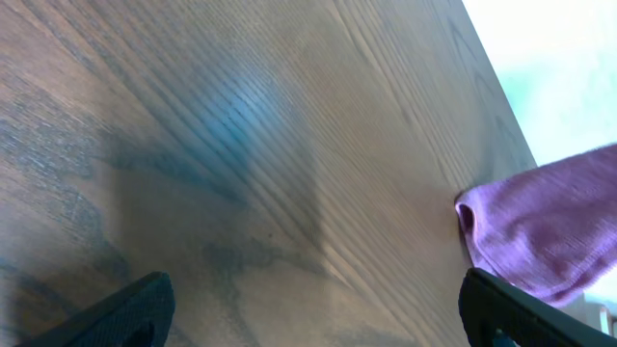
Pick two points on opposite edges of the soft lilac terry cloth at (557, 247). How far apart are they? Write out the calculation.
Physical span ≈ 13.4 cm
Opposite edges: (533, 170), (573, 296)
Span in pixels = √((573 − 533)² + (296 − 170)²) = 132 px
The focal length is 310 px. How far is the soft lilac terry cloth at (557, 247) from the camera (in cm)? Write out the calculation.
Distance from the camera = focal length × physical span / span in pixels = 310 × 13.4 / 132 = 31.5 cm
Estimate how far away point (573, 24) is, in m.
0.53
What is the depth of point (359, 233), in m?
0.24
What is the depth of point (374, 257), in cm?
25.3
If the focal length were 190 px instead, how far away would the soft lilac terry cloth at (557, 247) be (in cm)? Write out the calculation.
Distance from the camera = focal length × physical span / span in pixels = 190 × 13.4 / 132 = 19.3 cm
